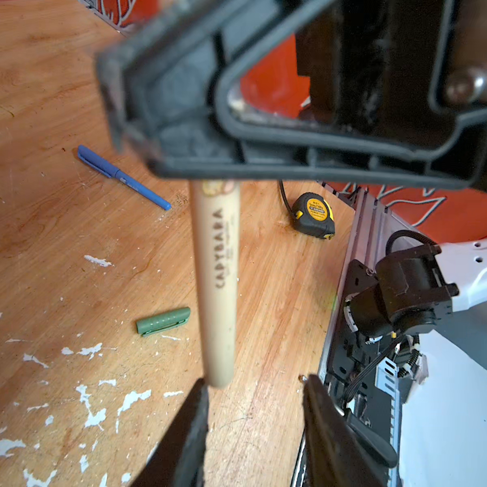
**Question:** To line the hand up with the tan pen near column 212, row 269, how far left or right, and how far up or down?
1. 0.3 inches to the left / 2.1 inches up
2. 0.3 inches to the left / 2.1 inches down
**Answer:** 1

**Question:** To line the hand up with the blue pen near column 88, row 156, how far left or right, and how far up or down?
1. 8.4 inches to the right / 0.5 inches up
2. 8.4 inches to the left / 0.5 inches up
**Answer:** 2

**Question:** Operator question: is the green cap on the right of the gripper?
1. Yes
2. No
**Answer:** 2

**Question:** From the tips of the fingers, how far forward along the approach axis is the blue pen near column 88, row 156?
1. 7.8 inches
2. 5.0 inches
3. 3.2 inches
4. 12.1 inches
**Answer:** 4

**Question:** I want to know how far the tan pen near column 212, row 269 is from the camera.
1. 1.4 inches
2. 2.5 inches
3. 4.6 inches
**Answer:** 2

